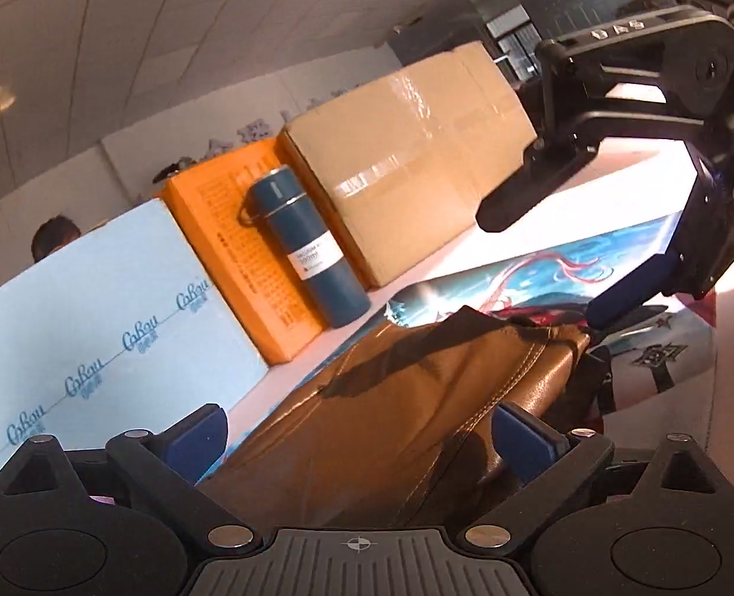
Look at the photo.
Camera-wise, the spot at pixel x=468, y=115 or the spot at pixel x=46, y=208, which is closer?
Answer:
The spot at pixel x=468, y=115
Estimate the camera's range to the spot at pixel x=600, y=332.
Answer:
Roughly 8.4 in
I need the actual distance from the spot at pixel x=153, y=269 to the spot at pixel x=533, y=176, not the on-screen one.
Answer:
Roughly 18.1 in
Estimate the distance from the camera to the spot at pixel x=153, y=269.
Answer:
Roughly 18.8 in
